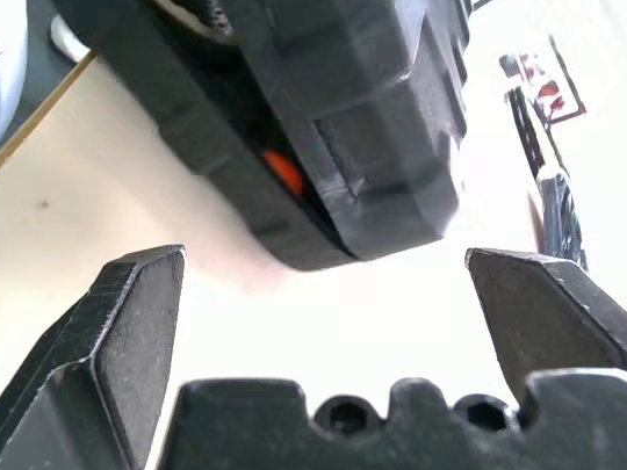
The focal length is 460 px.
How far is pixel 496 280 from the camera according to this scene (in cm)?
9.3

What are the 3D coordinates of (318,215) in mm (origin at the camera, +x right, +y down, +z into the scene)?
(2, -7, 154)

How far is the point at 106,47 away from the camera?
0.423 feet

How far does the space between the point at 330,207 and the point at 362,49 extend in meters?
0.050

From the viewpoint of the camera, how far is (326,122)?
4.69 inches

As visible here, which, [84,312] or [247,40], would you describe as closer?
[84,312]

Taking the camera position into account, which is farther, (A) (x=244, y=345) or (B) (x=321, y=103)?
(A) (x=244, y=345)

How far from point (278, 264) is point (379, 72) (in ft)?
0.289

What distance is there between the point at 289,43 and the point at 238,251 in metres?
0.073

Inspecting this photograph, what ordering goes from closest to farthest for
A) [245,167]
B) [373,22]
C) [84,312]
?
[84,312] < [373,22] < [245,167]

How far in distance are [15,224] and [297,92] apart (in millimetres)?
72

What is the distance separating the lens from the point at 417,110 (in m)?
0.114

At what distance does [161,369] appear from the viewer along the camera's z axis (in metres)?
0.087

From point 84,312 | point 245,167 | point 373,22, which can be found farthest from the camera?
point 245,167

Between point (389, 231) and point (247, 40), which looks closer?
point (247, 40)

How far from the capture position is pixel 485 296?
98 mm

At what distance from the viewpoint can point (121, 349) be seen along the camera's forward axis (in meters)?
0.064

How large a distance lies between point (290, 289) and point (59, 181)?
0.091 meters

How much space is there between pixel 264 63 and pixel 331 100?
19 mm

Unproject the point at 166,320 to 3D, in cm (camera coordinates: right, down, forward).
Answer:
(-3.0, 1.7, 9.1)

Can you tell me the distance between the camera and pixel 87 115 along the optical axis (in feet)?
0.404

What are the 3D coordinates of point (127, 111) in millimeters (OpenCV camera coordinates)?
(-55, -36, 133)

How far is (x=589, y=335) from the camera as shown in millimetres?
65
